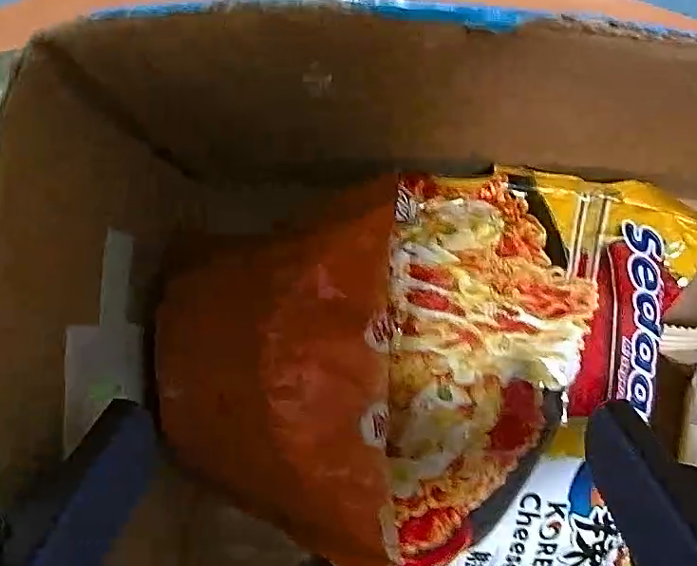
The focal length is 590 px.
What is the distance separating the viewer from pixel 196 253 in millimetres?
162

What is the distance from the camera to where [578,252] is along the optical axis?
5.97 inches

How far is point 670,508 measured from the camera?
0.254 feet

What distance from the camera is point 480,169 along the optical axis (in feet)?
0.516

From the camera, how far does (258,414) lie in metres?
0.131

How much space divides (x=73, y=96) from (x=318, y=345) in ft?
0.241

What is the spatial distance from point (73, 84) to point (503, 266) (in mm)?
112

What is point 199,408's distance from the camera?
0.463 feet

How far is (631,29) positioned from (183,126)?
97 millimetres

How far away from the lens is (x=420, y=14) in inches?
3.25

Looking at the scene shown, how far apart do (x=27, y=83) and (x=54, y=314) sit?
0.044 metres

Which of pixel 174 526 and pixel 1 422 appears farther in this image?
pixel 174 526

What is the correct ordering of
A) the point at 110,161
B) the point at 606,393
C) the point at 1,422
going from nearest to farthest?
the point at 1,422 < the point at 110,161 < the point at 606,393

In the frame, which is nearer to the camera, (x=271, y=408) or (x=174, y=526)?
(x=271, y=408)

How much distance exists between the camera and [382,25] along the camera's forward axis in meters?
0.085

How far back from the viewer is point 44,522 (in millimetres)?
73

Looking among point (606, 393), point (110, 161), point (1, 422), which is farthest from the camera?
point (606, 393)

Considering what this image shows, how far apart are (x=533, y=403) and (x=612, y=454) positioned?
0.046 meters

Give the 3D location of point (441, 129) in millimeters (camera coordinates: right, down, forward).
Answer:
(21, -35, 129)

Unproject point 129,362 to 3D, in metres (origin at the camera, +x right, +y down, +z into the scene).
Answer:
(-0.054, 0.020, 0.137)

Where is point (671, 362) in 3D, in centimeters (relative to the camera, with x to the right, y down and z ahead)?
(10.6, 2.8, 17.0)

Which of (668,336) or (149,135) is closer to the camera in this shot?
(149,135)
